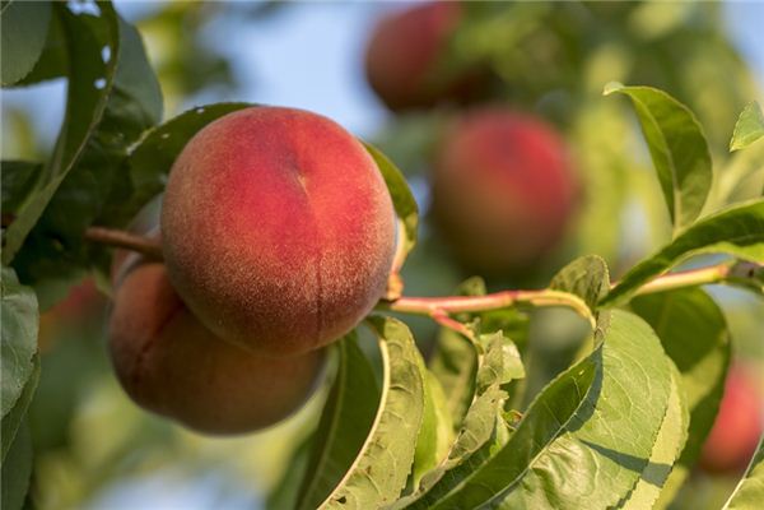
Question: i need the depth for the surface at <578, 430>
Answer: Seen from the camera, the surface at <578, 430> lies at a depth of 20.5 in.

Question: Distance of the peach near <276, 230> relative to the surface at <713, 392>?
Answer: Measured point to point, the surface at <713, 392> and the peach near <276, 230> are 6.6 in apart.

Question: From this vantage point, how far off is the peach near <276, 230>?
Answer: Measured from the camera, the peach near <276, 230> is 21.7 in away.

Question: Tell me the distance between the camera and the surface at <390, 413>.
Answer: From the lens, the surface at <390, 413> is about 22.3 in away.

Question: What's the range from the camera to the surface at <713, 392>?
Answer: The depth of the surface at <713, 392> is 24.9 in.

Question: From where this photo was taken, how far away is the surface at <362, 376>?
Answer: The surface at <362, 376> is at a depth of 24.3 in.

